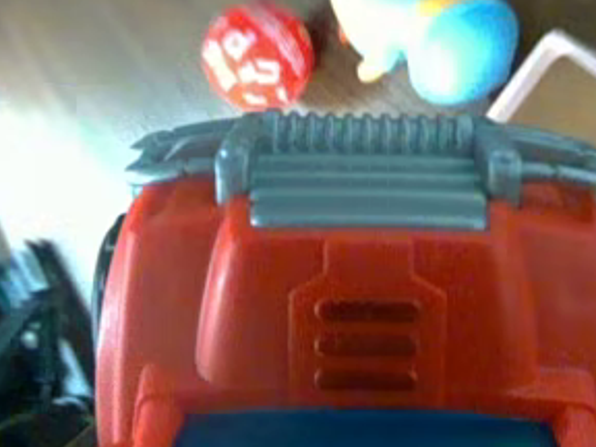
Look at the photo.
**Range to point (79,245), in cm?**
approx. 61.5 centimeters

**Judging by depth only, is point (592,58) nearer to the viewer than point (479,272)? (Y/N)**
N

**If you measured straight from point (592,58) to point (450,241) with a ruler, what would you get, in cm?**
approx. 17.5 centimeters

